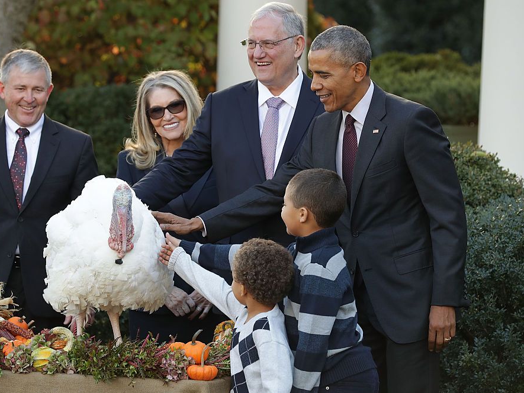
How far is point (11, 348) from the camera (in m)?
6.840
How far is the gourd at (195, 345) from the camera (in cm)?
669.5
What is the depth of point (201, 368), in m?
6.492
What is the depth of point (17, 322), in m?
7.670
